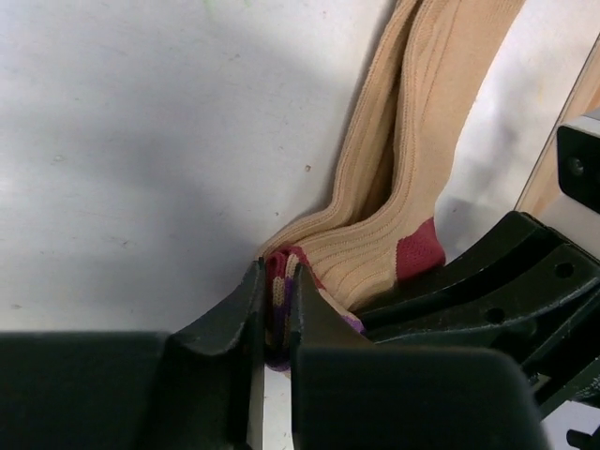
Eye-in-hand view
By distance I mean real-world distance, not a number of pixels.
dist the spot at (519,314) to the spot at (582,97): 194 mm
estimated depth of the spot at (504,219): 188 mm
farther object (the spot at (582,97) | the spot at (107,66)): the spot at (582,97)
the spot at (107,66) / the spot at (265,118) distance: 53 mm
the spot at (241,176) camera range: 138 mm
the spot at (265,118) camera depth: 135 mm
